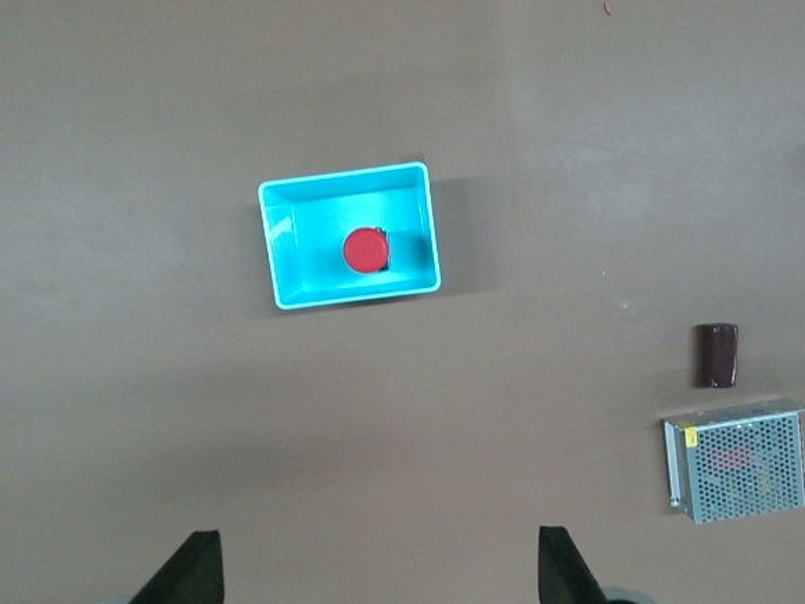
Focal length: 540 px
pixel of the box: 286,265
